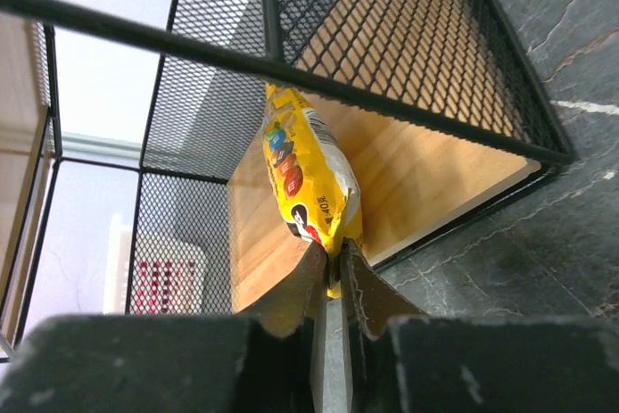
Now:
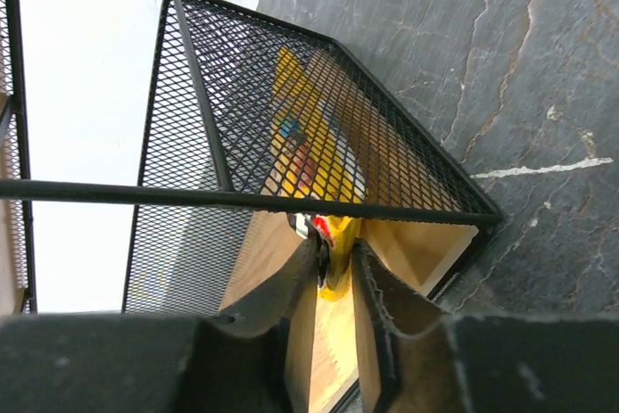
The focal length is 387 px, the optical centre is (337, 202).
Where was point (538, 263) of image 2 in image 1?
[595, 220]
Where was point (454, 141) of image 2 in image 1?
[545, 53]
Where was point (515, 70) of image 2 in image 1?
out of view
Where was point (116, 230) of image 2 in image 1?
[142, 63]
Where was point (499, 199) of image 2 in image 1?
[577, 137]
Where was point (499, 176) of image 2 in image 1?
[588, 110]
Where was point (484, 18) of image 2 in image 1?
out of view
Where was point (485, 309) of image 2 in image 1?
[514, 248]
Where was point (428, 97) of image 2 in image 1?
out of view
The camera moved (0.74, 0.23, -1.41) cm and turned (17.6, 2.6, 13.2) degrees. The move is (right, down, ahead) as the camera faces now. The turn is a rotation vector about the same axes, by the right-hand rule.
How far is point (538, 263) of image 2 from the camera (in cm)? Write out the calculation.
Match in image 1: (595, 220)
Lens distortion: small
With the camera's turn undone = (595, 220) rotated by (-17.6, -2.6, -13.2) degrees = (591, 281)
Shift in x = 591 - 538 = 53 px
Pixels from centre = 591 - 337 = 254 px
Depth = (focal length · move right - pixels from centre · move ahead) / shift = (387 · 0.74 - 254 · (-1.41)) / 53 = (286.38 - (-358.14)) / 53 = 644.52 / 53 = 12.2 cm
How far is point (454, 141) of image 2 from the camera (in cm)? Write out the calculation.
Match in image 1: (545, 53)
Lens distortion: small
With the camera's turn undone = (545, 53) rotated by (-17.6, -2.6, -13.2) degrees = (485, 143)
Shift in x = 485 - 454 = 31 px
Pixels from centre = 485 - 337 = 148 px
Depth = (focal length · move right - pixels from centre · move ahead) / shift = (387 · 0.74 - 148 · (-1.41)) / 31 = (286.38 - (-208.68)) / 31 = 495.06 / 31 = 16.0 cm
